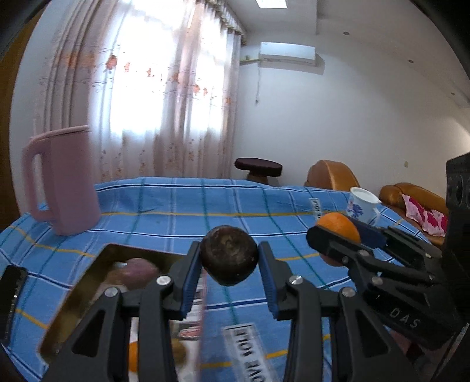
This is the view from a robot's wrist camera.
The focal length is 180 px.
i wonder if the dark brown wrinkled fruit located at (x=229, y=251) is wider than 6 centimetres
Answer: no
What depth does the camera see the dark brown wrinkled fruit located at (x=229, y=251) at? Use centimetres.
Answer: 10.5 centimetres
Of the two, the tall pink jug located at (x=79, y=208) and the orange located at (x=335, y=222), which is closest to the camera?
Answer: the orange
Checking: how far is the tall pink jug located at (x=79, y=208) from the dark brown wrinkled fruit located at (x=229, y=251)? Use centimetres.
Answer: 34.7 centimetres
